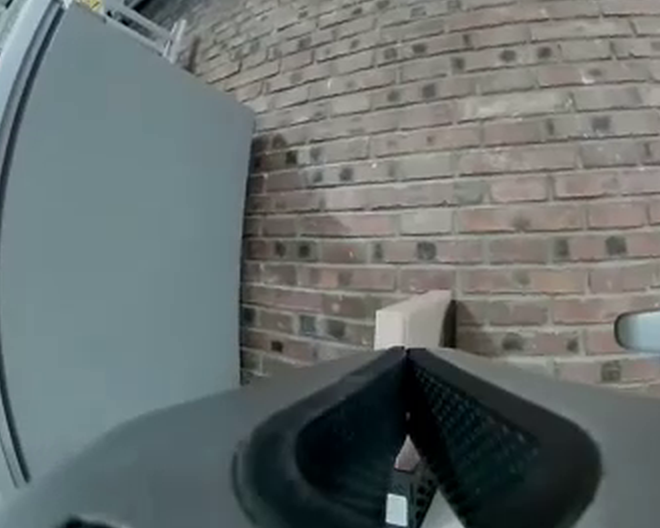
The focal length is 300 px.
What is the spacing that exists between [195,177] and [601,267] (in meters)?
0.801

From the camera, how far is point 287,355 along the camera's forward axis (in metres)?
0.758

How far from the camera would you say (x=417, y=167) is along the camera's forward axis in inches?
22.64

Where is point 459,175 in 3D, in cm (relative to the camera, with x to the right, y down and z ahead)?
(24.9, -17.0, 53.2)

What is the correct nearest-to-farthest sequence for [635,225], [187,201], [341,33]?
[635,225] < [187,201] < [341,33]

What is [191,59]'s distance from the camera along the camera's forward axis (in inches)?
39.91

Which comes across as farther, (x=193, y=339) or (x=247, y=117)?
(x=247, y=117)

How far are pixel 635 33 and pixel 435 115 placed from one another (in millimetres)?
495

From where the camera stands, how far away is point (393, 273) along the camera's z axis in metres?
0.611

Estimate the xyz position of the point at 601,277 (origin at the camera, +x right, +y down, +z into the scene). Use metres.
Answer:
(0.470, 0.045, 0.407)

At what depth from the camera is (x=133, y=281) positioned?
0.513 m

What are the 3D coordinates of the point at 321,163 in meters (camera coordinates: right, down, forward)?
(-0.027, -0.238, 0.695)

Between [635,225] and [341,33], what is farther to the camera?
[341,33]

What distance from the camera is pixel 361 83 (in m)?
0.635

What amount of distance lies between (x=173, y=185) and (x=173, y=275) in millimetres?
171

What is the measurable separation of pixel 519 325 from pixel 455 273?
15.6 centimetres

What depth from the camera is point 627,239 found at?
0.376 metres

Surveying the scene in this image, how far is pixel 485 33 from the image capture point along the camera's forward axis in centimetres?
47.5

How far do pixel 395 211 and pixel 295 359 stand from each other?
426 mm

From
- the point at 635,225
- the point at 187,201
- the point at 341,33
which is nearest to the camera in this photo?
the point at 635,225

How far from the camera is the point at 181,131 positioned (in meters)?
0.552

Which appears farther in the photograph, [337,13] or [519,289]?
[337,13]

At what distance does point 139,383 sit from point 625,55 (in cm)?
113.1
